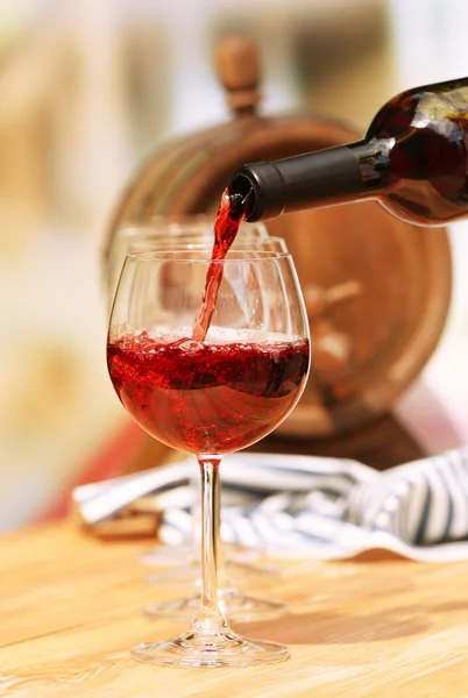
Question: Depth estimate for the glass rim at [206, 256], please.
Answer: Roughly 912mm from the viewpoint.

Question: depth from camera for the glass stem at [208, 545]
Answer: The depth is 919mm.

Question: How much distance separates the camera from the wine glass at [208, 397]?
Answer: About 888mm from the camera.

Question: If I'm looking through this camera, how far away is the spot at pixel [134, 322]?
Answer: The spot at pixel [134, 322] sits about 922mm away.

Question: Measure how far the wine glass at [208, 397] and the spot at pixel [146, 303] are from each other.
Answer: I'd say 78mm.

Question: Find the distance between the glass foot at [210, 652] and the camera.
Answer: 912mm.

